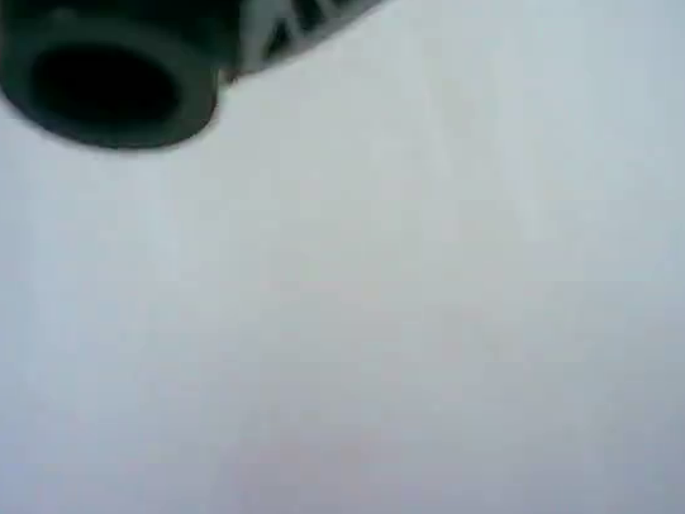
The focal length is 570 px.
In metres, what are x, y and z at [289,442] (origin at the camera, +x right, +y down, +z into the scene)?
(-0.024, 0.083, 0.259)

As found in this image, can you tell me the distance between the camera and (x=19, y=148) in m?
0.235

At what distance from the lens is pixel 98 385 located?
0.241 m

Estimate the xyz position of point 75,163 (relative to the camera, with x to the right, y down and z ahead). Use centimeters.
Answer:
(-11.1, -3.9, 23.9)

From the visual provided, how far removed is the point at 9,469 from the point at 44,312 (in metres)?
0.063

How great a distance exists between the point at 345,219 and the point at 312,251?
22 mm

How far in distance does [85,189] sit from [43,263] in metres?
0.035

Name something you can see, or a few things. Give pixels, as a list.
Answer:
- black sleeve (106,89)

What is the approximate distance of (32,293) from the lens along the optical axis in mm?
235

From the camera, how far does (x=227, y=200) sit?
254 mm

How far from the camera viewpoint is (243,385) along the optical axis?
0.836 ft

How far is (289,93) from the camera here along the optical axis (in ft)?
0.857

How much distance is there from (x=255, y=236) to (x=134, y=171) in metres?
0.057

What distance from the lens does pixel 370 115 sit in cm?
27.0

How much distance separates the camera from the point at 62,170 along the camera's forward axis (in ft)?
0.782
